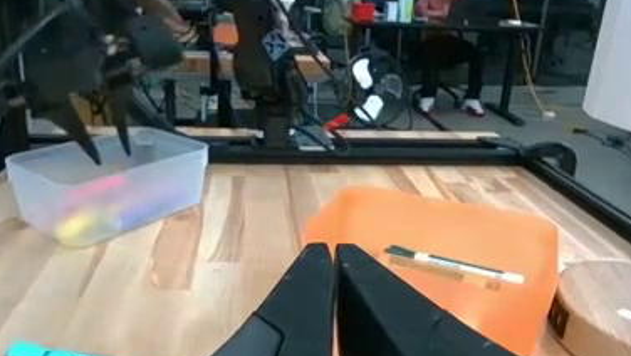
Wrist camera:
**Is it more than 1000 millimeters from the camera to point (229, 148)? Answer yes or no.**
no

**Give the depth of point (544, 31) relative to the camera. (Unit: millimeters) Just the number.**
4361

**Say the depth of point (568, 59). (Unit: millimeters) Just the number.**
4490

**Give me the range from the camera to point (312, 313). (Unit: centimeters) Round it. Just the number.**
8

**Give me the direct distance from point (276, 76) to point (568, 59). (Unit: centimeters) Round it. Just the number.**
439

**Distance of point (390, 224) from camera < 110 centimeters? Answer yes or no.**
yes

